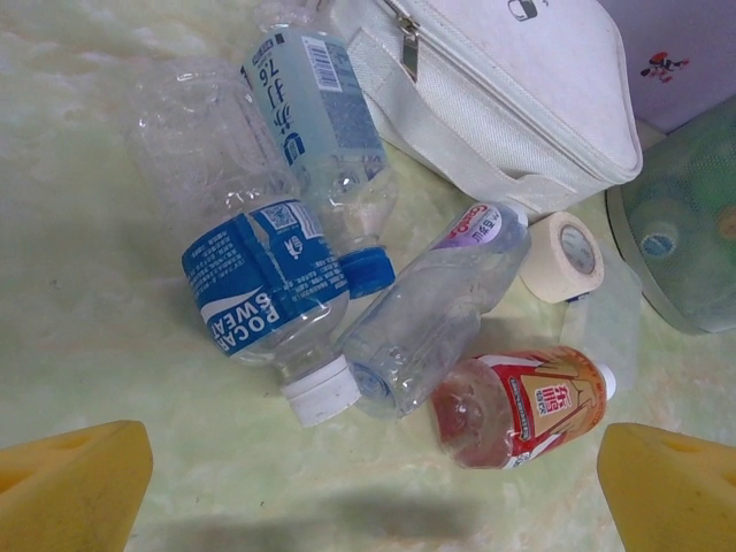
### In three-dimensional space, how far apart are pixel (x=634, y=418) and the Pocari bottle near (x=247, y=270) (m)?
Roughly 0.36 metres in a straight line.

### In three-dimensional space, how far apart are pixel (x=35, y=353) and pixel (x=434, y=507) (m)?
Roughly 0.21 metres in a straight line.

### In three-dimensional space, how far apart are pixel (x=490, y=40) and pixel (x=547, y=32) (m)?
Roughly 0.09 metres in a straight line.

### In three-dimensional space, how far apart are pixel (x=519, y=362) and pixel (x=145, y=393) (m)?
Roughly 0.18 metres in a straight line.

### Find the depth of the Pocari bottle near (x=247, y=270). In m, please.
0.17 metres or so.

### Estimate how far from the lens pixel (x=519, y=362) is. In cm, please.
24 centimetres from the camera.

